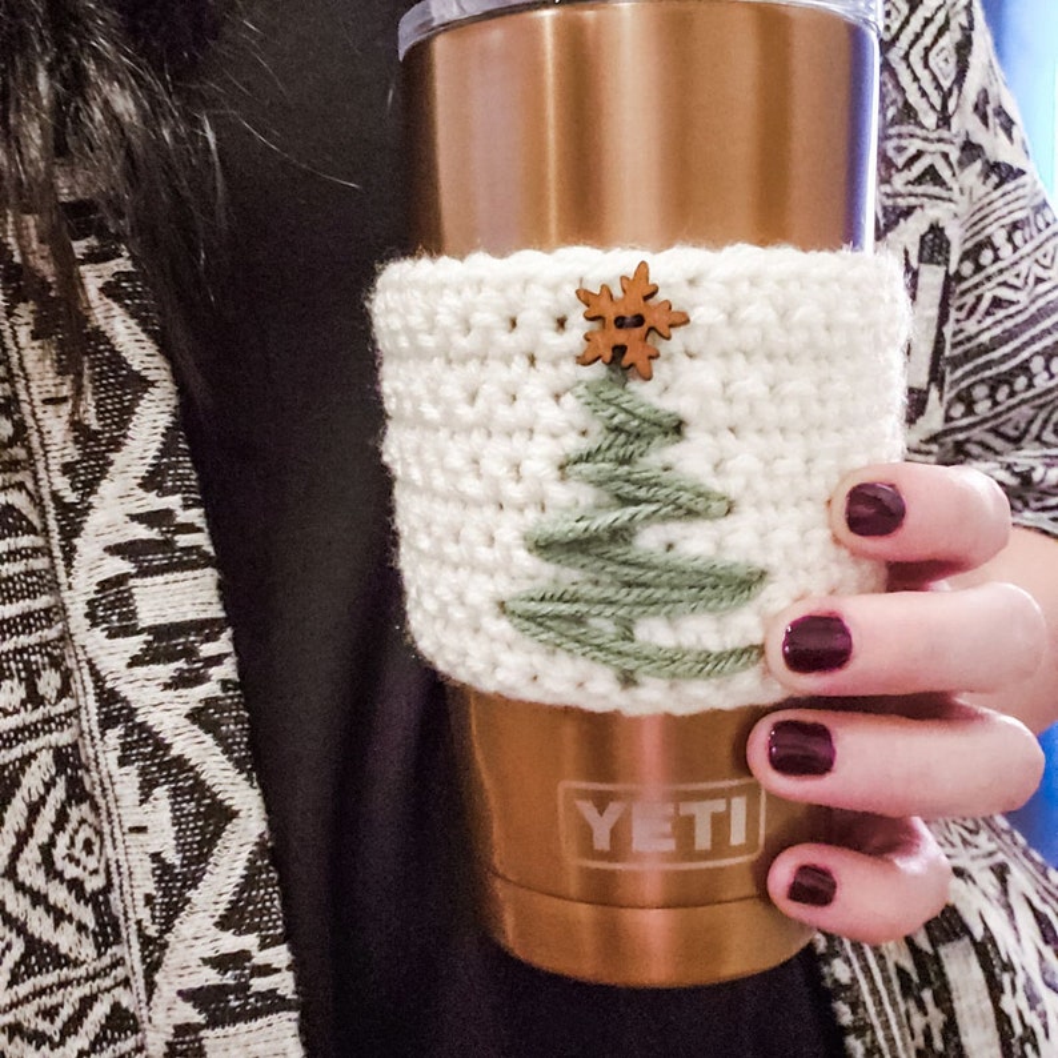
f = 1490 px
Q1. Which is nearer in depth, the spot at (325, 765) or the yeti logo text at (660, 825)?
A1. the yeti logo text at (660, 825)

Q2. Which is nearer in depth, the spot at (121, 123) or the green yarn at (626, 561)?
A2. the green yarn at (626, 561)

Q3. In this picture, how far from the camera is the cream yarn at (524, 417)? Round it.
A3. 27 cm

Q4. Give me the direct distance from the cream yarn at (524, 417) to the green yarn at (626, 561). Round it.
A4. 3 cm

